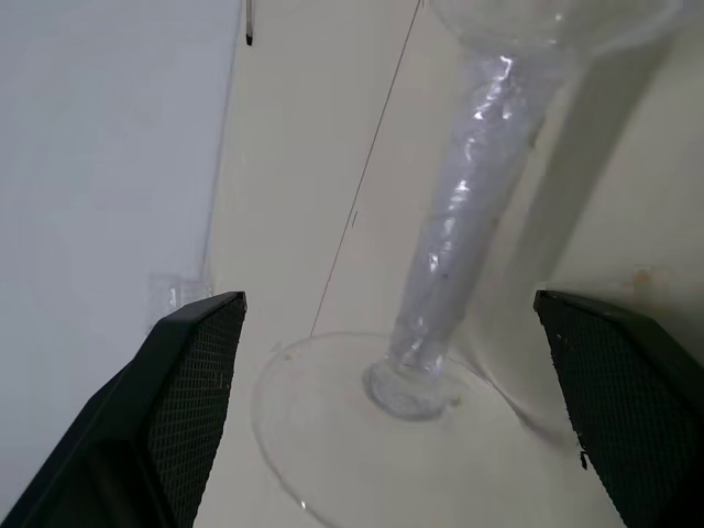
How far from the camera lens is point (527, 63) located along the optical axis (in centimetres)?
8.3

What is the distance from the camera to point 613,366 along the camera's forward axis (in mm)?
73

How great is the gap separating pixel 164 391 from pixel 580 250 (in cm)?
9.0

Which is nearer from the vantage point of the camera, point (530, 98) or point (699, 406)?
point (699, 406)

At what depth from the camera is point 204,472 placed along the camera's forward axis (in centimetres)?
7.3

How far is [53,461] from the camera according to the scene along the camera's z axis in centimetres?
5.6

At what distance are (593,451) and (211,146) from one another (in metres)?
0.590

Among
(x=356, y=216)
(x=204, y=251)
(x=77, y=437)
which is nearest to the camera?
(x=77, y=437)

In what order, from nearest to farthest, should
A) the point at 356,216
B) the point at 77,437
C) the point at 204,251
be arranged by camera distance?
the point at 77,437 < the point at 356,216 < the point at 204,251

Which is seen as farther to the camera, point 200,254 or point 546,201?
point 200,254

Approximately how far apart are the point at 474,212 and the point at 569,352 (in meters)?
0.037

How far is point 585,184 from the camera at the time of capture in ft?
0.315

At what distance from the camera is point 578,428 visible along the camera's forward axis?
8.4 centimetres

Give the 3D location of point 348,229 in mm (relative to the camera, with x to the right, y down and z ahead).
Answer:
(1, -19, 222)

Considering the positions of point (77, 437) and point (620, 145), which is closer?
point (77, 437)

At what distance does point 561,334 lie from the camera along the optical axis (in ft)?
0.293

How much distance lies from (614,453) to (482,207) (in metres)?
0.056

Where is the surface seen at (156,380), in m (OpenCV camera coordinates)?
(-0.027, 0.016, 0.061)

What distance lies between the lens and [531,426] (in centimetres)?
11.3

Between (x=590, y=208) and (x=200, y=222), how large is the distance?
611mm

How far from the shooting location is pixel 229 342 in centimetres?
9.0

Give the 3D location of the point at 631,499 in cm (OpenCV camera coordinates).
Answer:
(4.6, 3.8, 6.9)
